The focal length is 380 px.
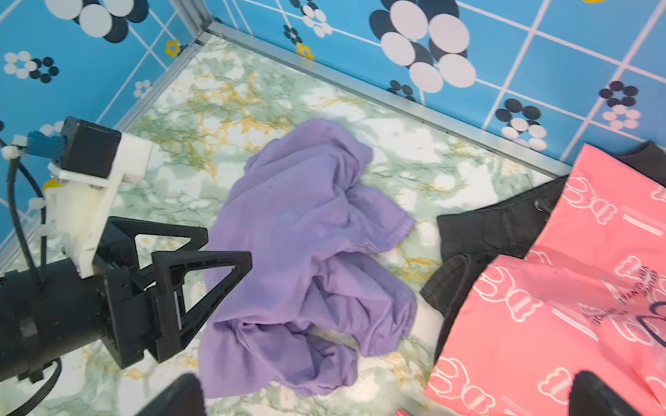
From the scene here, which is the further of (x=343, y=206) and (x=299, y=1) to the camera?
(x=299, y=1)

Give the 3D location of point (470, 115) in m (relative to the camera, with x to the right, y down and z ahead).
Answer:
(0.214, -0.133, 0.544)

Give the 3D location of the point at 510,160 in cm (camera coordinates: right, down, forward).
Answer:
(25.5, -6.3, 50.2)

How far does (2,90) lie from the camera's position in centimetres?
58.2

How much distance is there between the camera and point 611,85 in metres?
0.374

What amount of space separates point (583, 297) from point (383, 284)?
220mm

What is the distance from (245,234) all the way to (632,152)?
1.641ft

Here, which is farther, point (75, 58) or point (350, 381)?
point (75, 58)

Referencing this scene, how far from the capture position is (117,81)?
2.295 feet

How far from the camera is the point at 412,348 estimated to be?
453mm

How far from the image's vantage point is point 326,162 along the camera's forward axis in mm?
503

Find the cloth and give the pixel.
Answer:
(310, 259)

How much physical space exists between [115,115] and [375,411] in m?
0.646

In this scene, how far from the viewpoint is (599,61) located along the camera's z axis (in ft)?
1.184

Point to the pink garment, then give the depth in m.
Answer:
(632, 317), 0.329 m

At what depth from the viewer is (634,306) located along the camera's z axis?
14.38 inches

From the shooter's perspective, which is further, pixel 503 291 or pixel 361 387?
pixel 361 387

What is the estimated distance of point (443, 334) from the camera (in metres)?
0.410

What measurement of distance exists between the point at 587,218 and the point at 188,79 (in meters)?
0.649
